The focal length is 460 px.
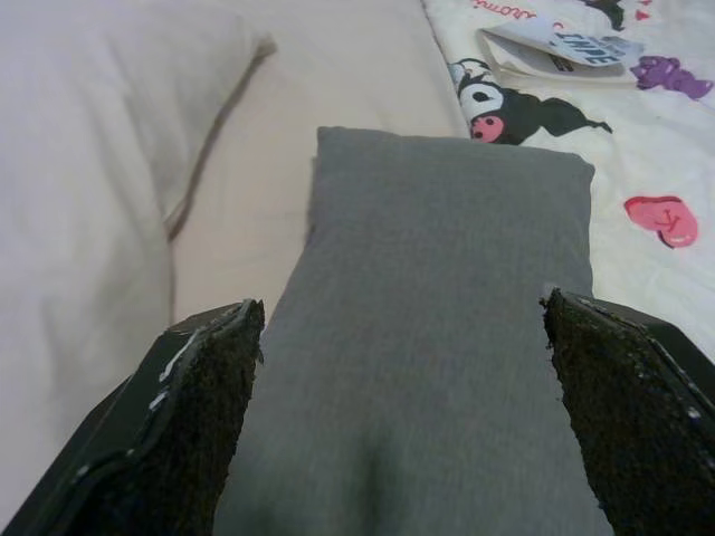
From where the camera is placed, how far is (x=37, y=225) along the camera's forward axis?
287 millimetres

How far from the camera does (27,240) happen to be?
0.280 meters

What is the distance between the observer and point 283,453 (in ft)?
0.870

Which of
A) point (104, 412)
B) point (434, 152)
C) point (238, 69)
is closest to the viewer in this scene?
point (104, 412)

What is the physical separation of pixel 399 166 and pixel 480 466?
245mm

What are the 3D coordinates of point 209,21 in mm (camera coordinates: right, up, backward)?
(-167, 271, -503)

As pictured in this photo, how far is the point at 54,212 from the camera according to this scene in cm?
29.5

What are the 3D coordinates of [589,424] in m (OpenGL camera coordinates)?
(0.043, -0.030, -0.087)

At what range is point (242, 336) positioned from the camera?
0.316 feet

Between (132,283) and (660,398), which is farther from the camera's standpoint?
(132,283)

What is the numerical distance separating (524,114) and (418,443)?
0.450 metres

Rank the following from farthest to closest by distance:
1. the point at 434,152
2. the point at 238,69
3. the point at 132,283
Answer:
1. the point at 238,69
2. the point at 434,152
3. the point at 132,283

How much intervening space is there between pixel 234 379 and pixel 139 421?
2.9cm

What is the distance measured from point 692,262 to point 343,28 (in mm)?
579

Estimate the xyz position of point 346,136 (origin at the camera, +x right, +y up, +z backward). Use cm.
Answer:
(-1.4, 13.2, -46.1)

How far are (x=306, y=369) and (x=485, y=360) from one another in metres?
0.110

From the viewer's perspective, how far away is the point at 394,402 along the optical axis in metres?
0.263

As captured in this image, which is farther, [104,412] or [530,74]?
[530,74]

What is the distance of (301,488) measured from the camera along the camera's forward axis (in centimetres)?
25.3

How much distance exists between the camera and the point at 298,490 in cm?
25.3

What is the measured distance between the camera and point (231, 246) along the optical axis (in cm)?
44.7

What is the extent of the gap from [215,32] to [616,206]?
46.2 cm

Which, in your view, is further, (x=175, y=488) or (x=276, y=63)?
(x=276, y=63)
